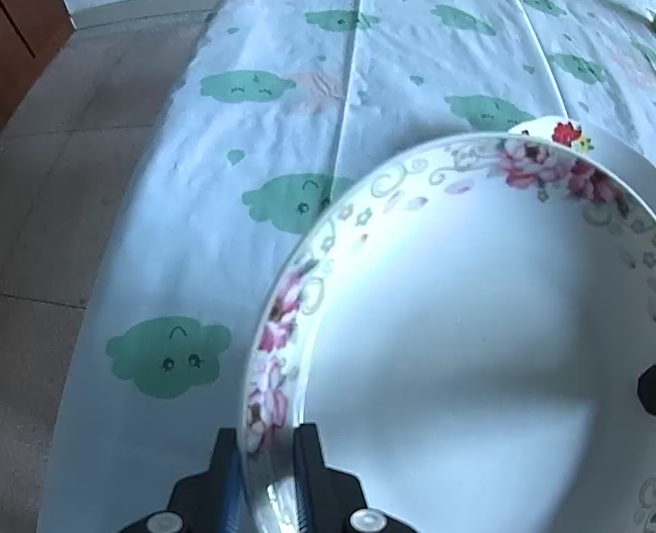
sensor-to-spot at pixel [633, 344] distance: 13.8 cm.
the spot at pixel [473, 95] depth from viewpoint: 31.0 cm.
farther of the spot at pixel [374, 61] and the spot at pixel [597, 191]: The spot at pixel [374, 61].
